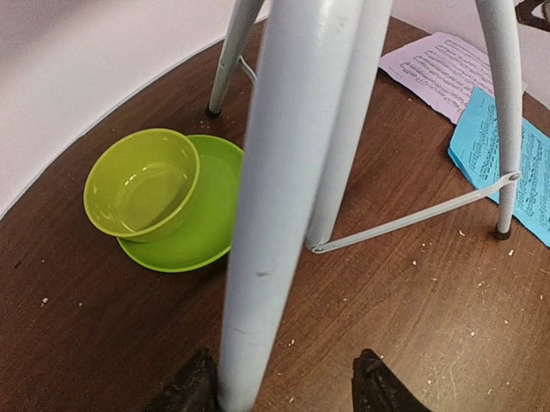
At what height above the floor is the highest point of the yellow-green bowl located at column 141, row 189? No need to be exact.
about 6 centimeters
